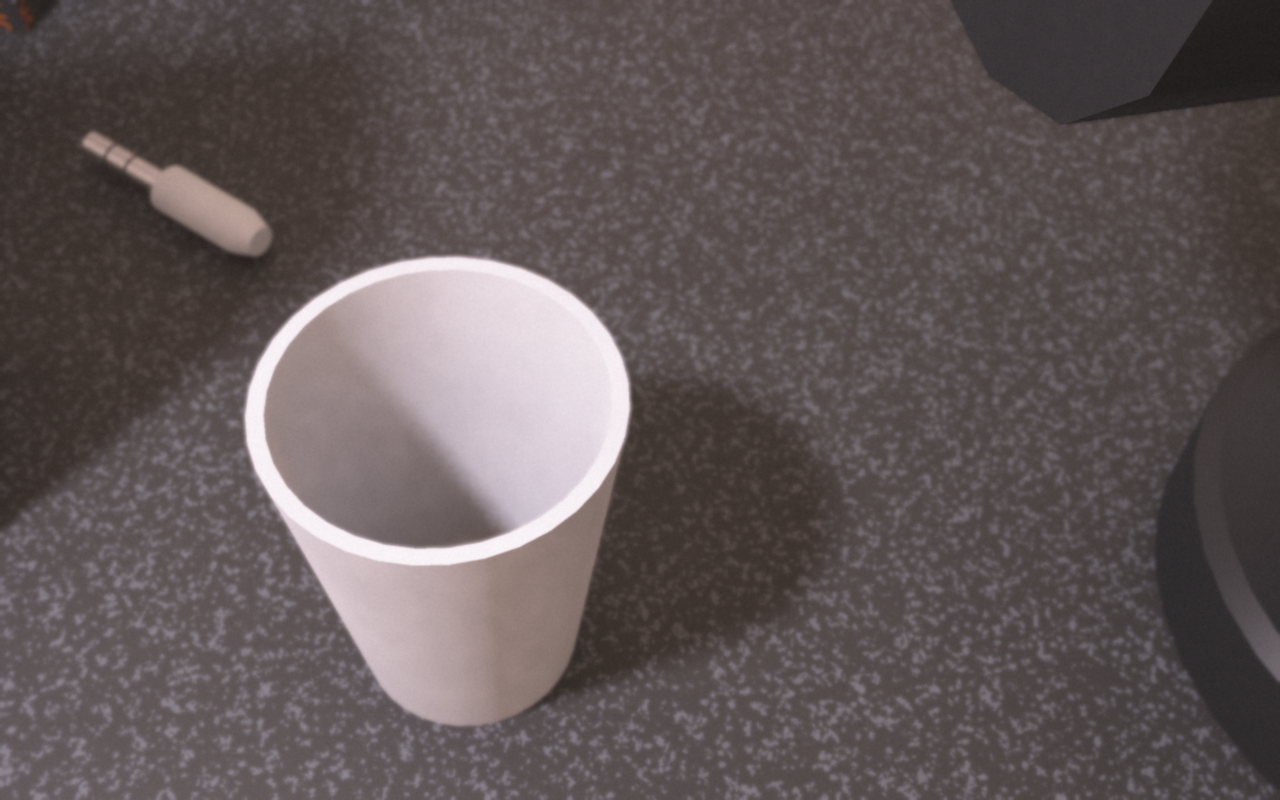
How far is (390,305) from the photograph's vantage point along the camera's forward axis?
10.87 inches

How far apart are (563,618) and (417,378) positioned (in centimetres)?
5.6

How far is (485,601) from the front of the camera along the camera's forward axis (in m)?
0.252

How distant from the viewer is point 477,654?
0.273m

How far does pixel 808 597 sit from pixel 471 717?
3.14 inches

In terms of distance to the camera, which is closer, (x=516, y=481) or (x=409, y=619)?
(x=409, y=619)

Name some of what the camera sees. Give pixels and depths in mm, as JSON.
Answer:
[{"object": "cup", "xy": [446, 459], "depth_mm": 311}]

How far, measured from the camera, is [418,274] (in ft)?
0.895

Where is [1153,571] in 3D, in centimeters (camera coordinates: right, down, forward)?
(11.7, 3.9, 33.6)

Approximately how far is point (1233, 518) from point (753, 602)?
102 mm

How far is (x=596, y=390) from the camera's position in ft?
0.883

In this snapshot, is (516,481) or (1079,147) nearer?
(516,481)

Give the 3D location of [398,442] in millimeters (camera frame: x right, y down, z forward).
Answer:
(-50, 9, 302)

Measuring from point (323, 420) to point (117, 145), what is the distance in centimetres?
15.9

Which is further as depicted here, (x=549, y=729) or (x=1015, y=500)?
(x=1015, y=500)

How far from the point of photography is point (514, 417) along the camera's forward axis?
0.299 meters

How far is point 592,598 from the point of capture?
32.8cm

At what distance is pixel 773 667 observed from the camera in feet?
1.046
